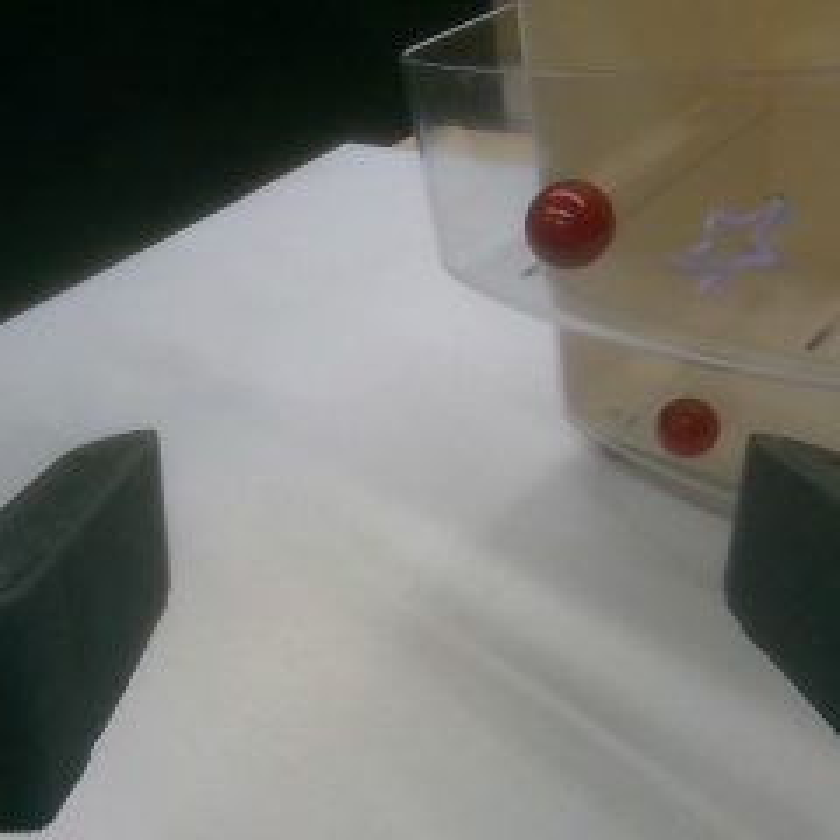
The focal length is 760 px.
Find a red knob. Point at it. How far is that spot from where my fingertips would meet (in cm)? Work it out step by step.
Where the fingertips would meet: at (436, 464), depth: about 11.2 cm
Red knob: at (572, 222), depth: about 14.5 cm
Ahead = object depth - fingertip depth = 14.5 - 11.2 = 3.3 cm
Right of the fingertips: about 2.8 cm
Down from the fingertips: about -4.4 cm
Straight-line distance = sqrt(ahead^2 + right^2 + down^2) = sqrt(3.3^2 + 2.8^2 + (-4.4)^2) = 6.2 cm
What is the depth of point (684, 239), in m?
0.143
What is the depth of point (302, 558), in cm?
29.0
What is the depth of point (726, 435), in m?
0.214
